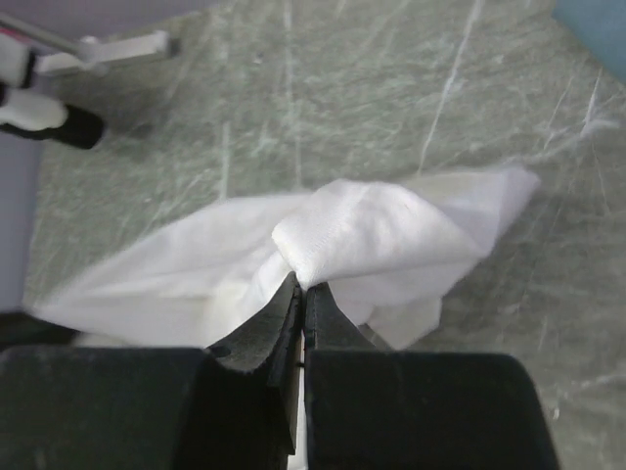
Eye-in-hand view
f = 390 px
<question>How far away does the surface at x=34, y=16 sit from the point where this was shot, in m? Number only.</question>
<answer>0.615</answer>
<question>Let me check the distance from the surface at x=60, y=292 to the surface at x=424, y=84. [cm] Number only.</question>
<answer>65.8</answer>
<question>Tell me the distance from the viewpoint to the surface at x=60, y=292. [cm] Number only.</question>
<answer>64.8</answer>
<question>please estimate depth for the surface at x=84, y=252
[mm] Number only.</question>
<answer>621</answer>
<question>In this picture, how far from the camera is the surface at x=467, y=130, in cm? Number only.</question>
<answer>34.6</answer>
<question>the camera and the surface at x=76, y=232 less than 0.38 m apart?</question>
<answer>nope</answer>
